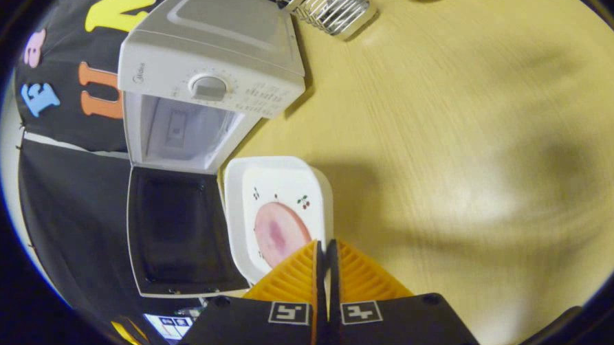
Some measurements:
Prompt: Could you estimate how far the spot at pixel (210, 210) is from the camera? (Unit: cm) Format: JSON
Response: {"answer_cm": 47.9}

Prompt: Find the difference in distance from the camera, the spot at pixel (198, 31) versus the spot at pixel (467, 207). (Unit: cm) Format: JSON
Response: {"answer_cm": 4.4}

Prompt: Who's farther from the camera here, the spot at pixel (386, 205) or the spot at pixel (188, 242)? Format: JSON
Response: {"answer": "spot at pixel (188, 242)"}

